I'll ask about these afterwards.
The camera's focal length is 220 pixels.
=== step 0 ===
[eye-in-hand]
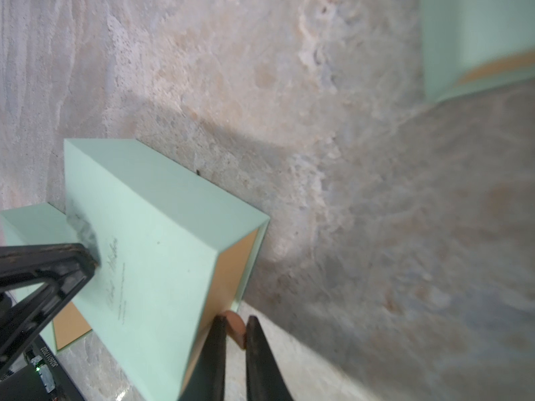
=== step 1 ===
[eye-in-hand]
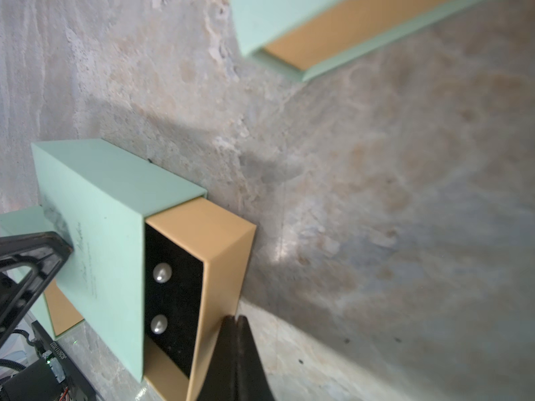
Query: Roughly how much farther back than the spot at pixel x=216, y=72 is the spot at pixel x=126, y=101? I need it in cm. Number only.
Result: 2.8
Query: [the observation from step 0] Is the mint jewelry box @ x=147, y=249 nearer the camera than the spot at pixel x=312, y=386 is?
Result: yes
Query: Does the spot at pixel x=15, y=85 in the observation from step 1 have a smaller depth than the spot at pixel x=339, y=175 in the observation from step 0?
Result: no
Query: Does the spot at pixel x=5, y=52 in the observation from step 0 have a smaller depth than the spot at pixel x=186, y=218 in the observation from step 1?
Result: no
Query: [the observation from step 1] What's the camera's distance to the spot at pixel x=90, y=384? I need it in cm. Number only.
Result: 27.8
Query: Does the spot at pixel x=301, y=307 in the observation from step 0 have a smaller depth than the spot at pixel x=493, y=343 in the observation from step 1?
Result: no
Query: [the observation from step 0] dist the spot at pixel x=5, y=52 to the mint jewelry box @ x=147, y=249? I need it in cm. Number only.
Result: 27.4
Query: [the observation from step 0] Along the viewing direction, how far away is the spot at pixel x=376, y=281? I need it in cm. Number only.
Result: 8.1
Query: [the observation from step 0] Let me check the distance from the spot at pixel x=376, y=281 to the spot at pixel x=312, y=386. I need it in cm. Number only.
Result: 5.5
